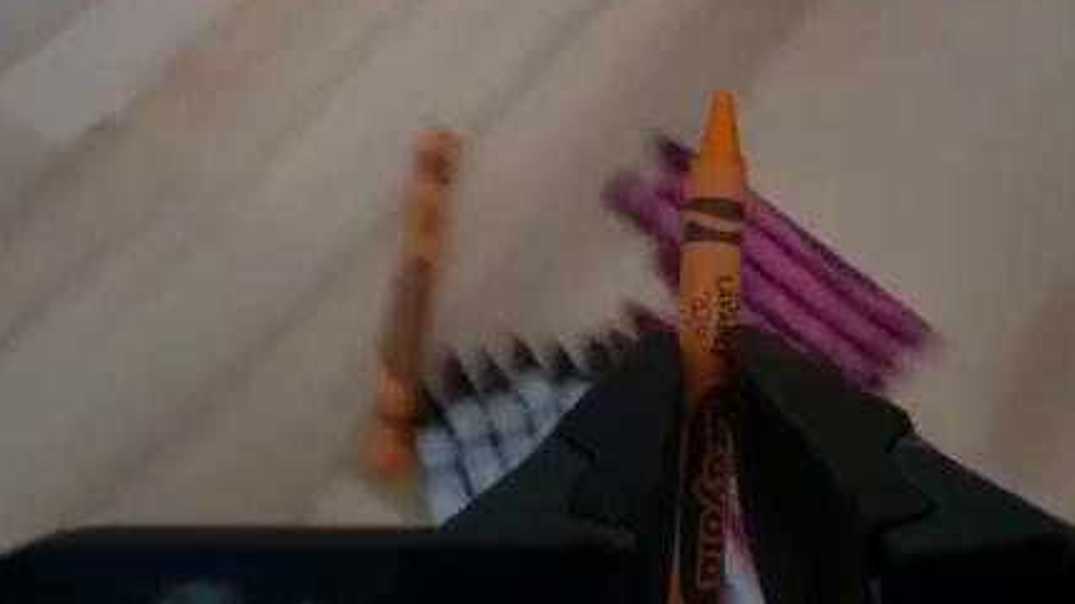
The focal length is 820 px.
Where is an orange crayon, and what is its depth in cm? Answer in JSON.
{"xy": [401, 348], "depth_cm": 18.9}
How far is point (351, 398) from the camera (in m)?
0.19
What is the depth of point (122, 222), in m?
0.18
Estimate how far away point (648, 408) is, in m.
0.08
